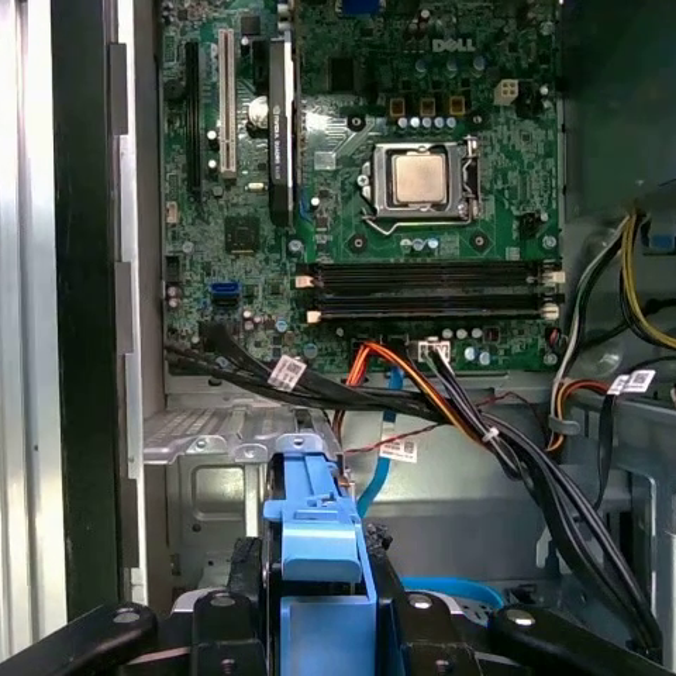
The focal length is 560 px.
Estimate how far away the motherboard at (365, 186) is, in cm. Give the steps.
Actual size ≈ 24.3 cm
Edge pixels: (165, 186), (558, 186)
Size in the image = 558 − 165 = 393 px
Distance = focal length × actual size / size in the image = 560 × 24.3 / 393 = 34.6 cm
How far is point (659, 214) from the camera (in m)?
0.336
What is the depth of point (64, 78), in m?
0.187
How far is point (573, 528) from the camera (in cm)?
25.2
